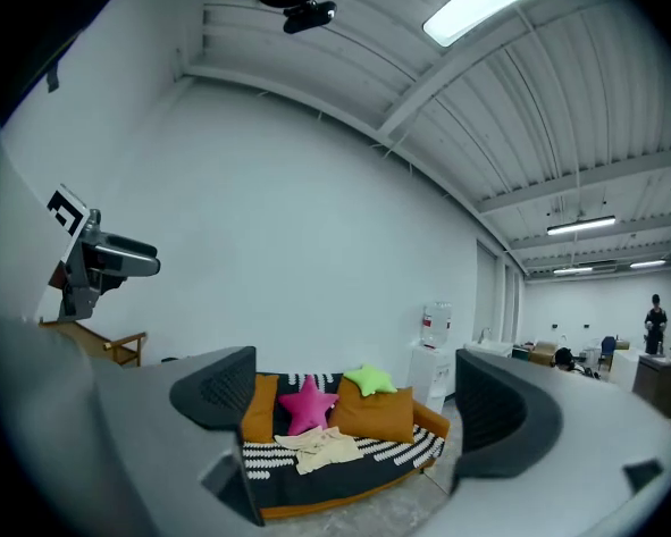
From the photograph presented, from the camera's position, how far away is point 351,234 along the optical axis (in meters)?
1.41

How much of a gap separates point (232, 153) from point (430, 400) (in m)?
2.74

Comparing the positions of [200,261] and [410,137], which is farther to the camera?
[410,137]

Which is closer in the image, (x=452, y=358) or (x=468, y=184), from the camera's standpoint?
(x=452, y=358)

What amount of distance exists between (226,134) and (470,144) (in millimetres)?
2391

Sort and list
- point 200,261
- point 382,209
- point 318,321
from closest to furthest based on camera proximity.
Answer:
point 200,261
point 318,321
point 382,209

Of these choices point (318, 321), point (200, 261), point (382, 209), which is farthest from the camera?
point (382, 209)

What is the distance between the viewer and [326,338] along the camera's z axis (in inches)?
49.10

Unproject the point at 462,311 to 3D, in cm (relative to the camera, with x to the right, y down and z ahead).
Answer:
(184.8, 64.0, 210.5)

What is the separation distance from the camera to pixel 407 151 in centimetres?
152.2

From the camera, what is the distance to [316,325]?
4.021 feet

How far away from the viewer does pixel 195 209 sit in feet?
3.08

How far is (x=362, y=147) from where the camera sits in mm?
1540

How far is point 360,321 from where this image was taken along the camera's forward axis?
138.1cm

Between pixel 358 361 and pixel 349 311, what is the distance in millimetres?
451

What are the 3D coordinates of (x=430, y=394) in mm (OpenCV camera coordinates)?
(899, 1222, 1296)

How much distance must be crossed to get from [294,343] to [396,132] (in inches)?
85.80

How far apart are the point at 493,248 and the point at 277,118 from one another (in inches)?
171.86

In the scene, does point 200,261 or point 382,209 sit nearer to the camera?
point 200,261

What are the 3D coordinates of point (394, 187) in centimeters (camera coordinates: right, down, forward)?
(62.5, -86.6, 167.2)

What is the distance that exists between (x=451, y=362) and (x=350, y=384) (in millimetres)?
1125

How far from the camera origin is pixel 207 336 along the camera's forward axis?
921 mm

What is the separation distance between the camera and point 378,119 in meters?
1.35
